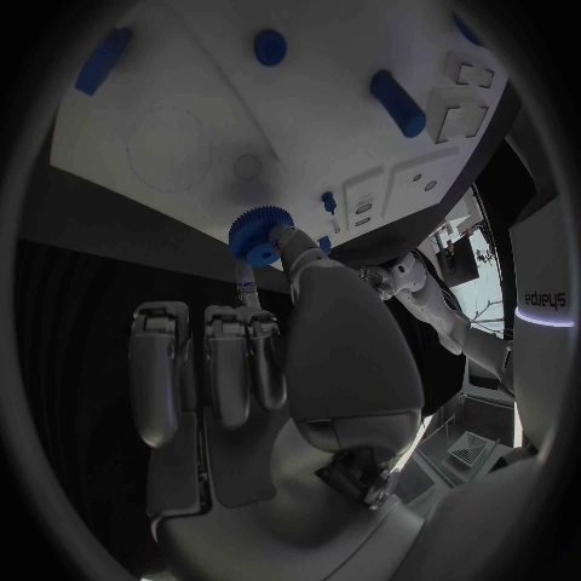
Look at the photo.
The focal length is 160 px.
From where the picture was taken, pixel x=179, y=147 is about 8.0 centimetres away.
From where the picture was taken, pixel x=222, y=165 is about 10.8 centimetres away.
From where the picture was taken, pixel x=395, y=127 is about 10.0 centimetres away.
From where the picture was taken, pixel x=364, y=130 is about 10.4 centimetres away.
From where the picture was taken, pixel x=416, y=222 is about 31.6 centimetres away.
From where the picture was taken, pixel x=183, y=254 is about 20.0 centimetres away.
